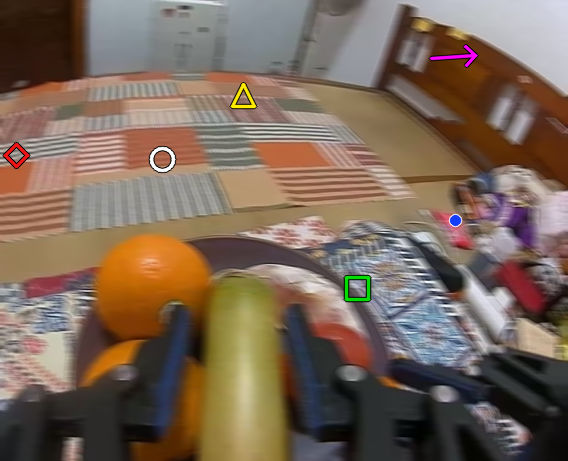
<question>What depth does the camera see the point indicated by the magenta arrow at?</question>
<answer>Its depth is about 1014 mm.</answer>
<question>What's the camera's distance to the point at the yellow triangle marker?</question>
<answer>Its depth is about 986 mm.</answer>
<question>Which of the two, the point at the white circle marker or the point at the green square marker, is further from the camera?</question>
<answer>The point at the white circle marker is further.</answer>
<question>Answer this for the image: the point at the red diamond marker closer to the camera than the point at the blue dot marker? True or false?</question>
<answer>True</answer>
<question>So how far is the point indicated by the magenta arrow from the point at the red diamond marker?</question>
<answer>About 1642 mm apart.</answer>
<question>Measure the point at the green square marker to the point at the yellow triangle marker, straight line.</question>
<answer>The distance is about 902 mm.</answer>
